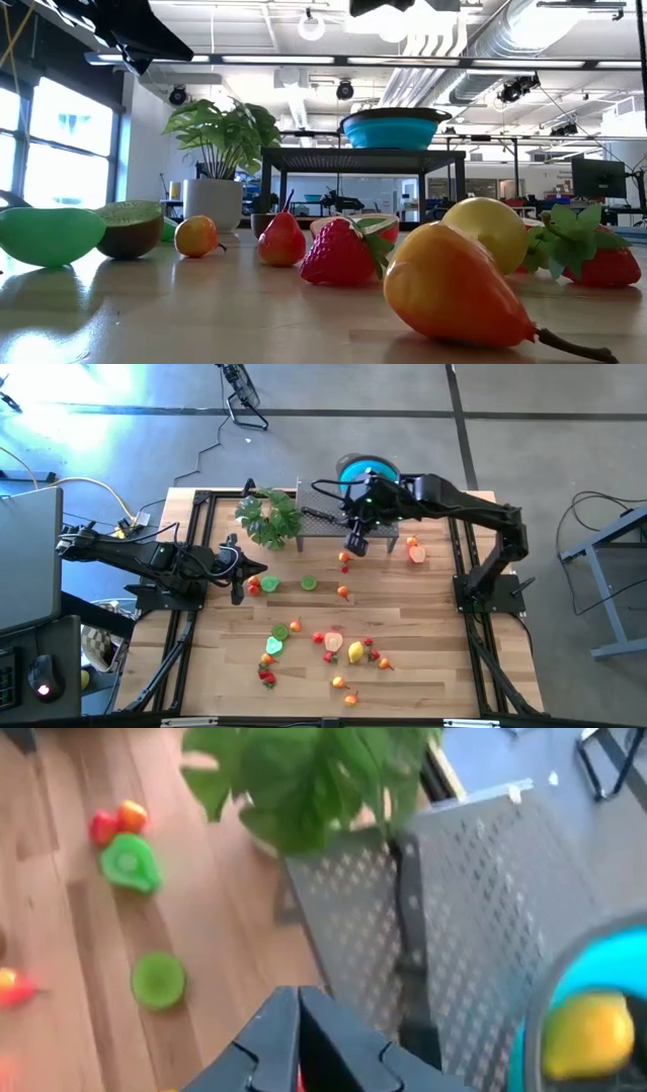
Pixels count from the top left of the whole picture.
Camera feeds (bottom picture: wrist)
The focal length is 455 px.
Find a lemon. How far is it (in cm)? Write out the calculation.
Position in the image: (587, 1035)
Edge pixels: (587, 991), (587, 1080)
Span in pixels = 1080 - 991 = 89 px
True span ~ 5.1 cm
Depth = focal length * true span / span in pixels = 455 * 5.1 / 89 = 26.1 cm
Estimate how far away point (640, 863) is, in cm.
146.6
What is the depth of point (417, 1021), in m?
0.29
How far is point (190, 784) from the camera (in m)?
0.34
